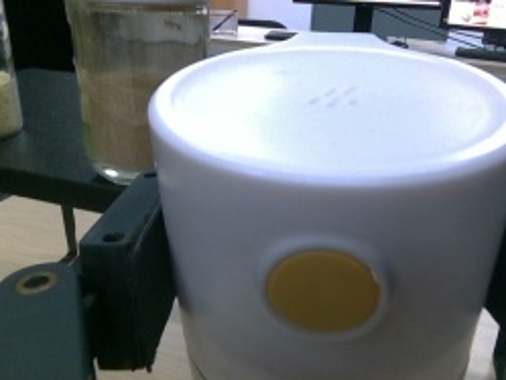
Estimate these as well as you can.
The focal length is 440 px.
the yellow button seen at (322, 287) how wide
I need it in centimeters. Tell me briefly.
Maybe 1.5 centimetres.

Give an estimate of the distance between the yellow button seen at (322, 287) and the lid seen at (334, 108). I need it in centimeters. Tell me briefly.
Straight line: 2.7 centimetres.

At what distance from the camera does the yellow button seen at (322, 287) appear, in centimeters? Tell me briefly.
The depth is 5.9 centimetres.

